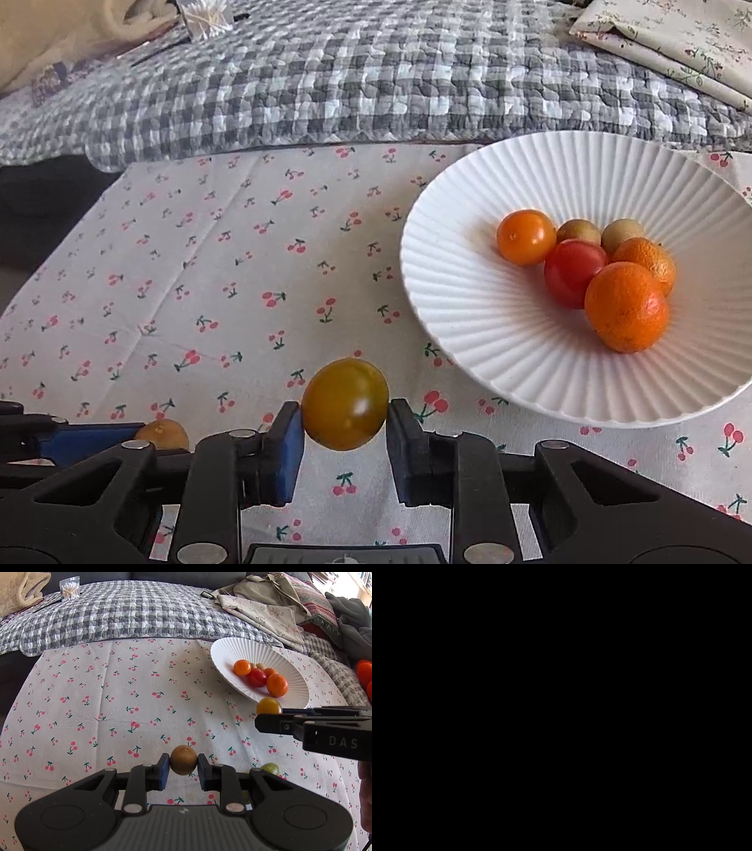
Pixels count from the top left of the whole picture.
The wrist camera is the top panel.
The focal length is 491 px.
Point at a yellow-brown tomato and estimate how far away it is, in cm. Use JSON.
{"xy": [346, 404], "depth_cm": 13.3}
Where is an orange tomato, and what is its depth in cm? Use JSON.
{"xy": [525, 236], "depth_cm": 24.5}
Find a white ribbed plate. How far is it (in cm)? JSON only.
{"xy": [478, 320], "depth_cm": 23.0}
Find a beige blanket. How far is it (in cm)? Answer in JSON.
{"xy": [12, 12], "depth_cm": 79.4}
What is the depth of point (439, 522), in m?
0.194
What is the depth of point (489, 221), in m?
0.281
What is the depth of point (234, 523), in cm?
6.5
